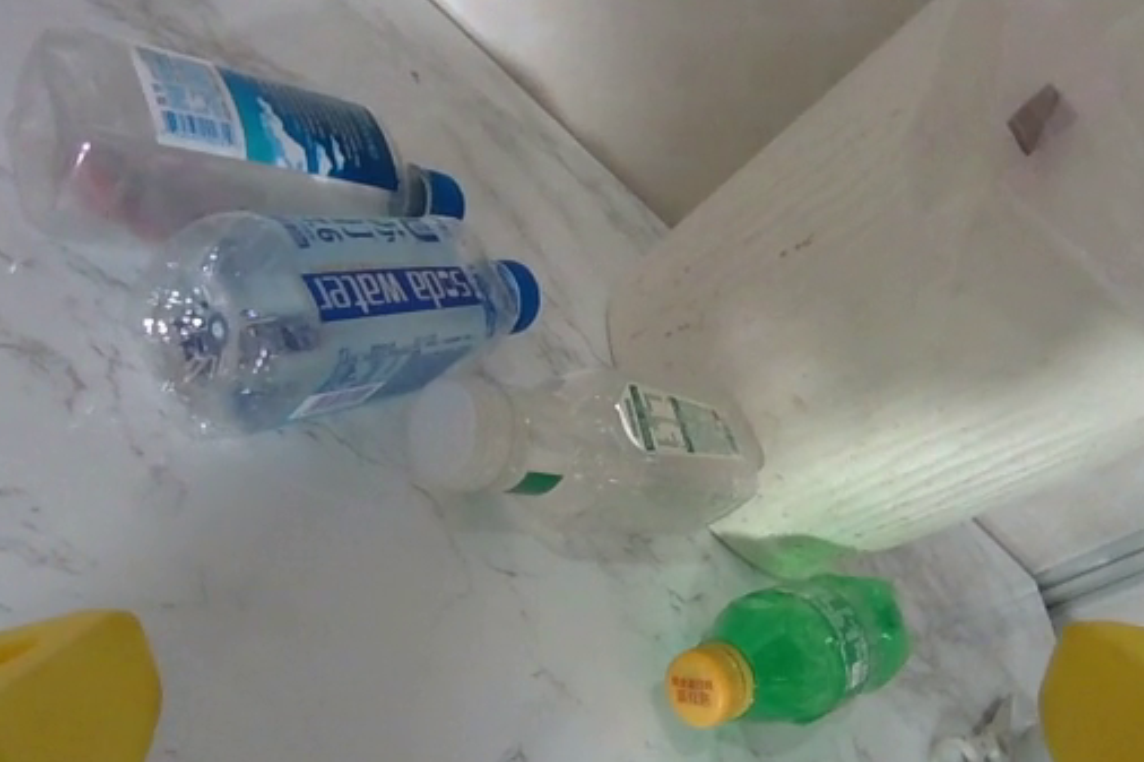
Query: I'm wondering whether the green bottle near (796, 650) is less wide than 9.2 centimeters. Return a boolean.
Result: True
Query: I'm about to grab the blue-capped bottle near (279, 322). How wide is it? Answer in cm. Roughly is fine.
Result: Roughly 6 centimeters.
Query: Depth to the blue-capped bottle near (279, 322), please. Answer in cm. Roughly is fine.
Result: Around 25 centimeters.
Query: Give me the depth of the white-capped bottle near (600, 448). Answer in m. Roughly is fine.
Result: That's 0.34 meters.
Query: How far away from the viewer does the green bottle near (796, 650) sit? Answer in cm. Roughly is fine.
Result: I'd say 36 centimeters.
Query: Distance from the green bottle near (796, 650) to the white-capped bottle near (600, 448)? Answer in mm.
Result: Close to 120 millimeters.
